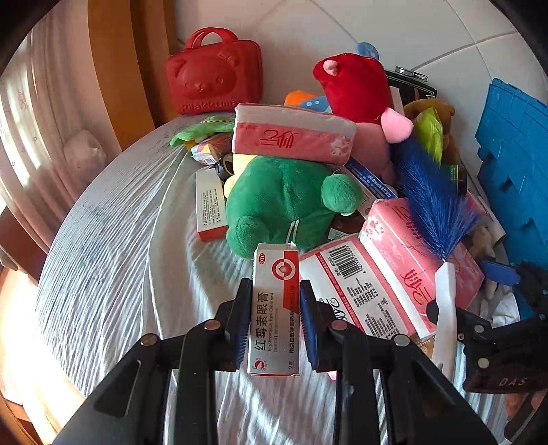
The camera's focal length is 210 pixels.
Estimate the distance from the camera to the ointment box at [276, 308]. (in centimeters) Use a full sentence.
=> Along the camera's viewing axis, the ointment box at [276, 308] is 10.5 cm out.
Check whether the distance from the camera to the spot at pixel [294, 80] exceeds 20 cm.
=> yes
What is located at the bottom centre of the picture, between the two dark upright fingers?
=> It is a small, slim red-and-white package with printed text.
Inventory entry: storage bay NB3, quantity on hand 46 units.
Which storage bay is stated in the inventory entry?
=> The stated storage bay is NB3.
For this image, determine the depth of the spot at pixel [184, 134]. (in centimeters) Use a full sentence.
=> From the viewpoint of this photo, the spot at pixel [184, 134] is 29.6 cm away.
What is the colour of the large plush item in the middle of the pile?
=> The large plush item is green.
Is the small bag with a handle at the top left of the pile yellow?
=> No, it is red.
